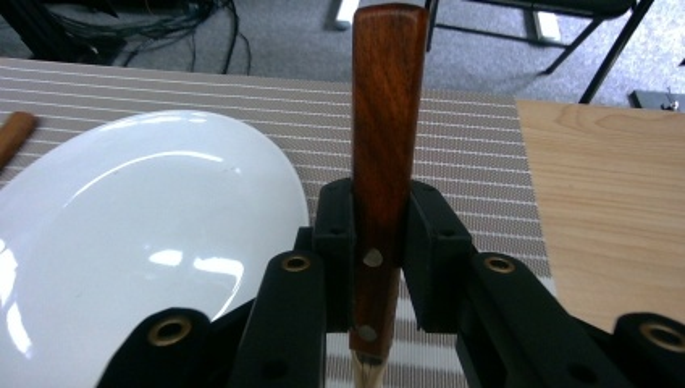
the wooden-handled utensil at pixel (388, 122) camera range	3 inches
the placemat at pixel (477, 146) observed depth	10 inches
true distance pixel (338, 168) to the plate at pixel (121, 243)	6 inches
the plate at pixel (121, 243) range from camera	9 inches
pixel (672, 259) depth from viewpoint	8 inches
